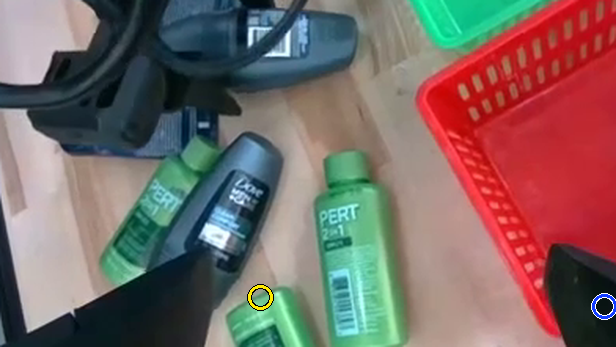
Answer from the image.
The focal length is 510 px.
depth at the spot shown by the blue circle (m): 0.083
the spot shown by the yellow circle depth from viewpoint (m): 0.262
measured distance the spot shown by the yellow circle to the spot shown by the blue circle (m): 0.197
